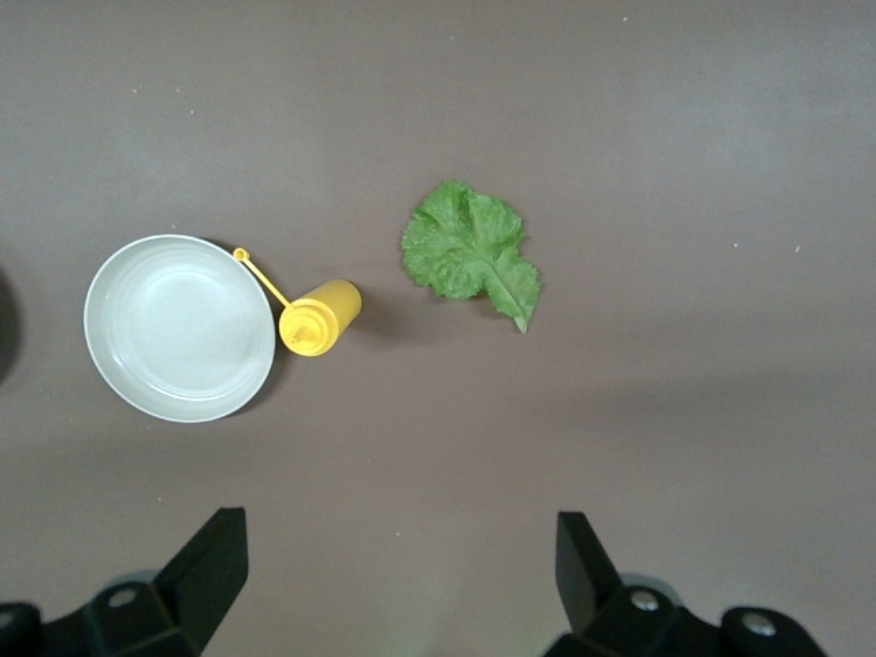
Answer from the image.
### Sorting the yellow squeeze bottle at (318, 318) and the ruffled green lettuce leaf by pixel x in ascending order, which comes first, the ruffled green lettuce leaf or the yellow squeeze bottle at (318, 318)?
a. the yellow squeeze bottle b. the ruffled green lettuce leaf
a

### After rotating this photo by 360 degrees, is the ruffled green lettuce leaf to the left or right of the yellow squeeze bottle at (318, 318)?
a. left b. right
b

